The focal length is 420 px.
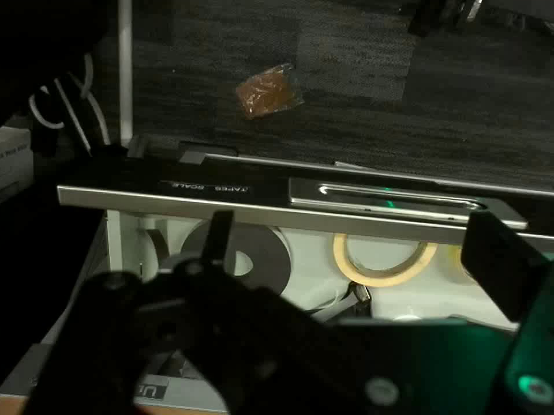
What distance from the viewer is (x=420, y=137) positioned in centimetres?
128.6

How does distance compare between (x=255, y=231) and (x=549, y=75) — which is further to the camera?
(x=549, y=75)

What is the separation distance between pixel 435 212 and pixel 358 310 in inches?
5.32

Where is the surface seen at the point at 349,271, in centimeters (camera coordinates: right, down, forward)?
(7.4, 6.5, 43.2)

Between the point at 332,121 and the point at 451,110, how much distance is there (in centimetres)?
35.1

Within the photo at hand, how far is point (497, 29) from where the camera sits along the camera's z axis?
1.16 m

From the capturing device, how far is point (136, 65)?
119.0cm

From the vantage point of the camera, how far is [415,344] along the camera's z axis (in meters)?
0.09

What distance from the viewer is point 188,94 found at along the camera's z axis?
1227mm

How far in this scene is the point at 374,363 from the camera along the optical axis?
0.07 metres

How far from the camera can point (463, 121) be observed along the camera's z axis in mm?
1265

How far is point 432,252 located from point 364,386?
0.39 m

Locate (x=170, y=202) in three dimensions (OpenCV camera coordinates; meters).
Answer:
(-0.089, -0.005, 0.353)

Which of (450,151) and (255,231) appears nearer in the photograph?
(255,231)

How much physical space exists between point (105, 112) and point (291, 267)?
97.5 centimetres

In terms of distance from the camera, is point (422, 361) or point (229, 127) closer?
point (422, 361)

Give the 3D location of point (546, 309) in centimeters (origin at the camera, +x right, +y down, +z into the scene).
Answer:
(5.8, 2.2, 9.1)

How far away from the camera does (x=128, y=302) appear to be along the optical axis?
9.9cm

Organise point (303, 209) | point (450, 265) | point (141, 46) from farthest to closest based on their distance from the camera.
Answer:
point (141, 46), point (450, 265), point (303, 209)

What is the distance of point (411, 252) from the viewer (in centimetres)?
44.6

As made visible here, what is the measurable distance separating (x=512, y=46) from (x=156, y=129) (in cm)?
103.5

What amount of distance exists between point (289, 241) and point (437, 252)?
0.513ft

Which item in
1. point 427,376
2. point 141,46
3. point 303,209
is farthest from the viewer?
point 141,46
